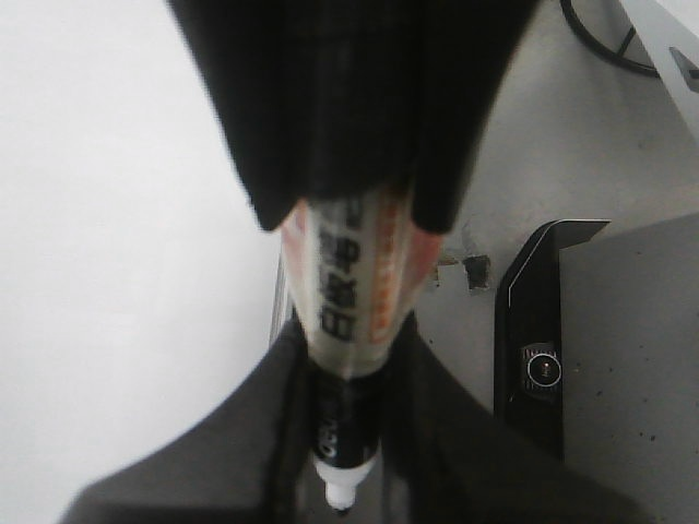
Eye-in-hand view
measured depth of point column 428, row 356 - 9.8 cm
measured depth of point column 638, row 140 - 112.6 cm
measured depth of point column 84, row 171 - 31.3 cm
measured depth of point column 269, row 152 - 6.2 cm
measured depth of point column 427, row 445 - 7.1 cm
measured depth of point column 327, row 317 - 8.4 cm
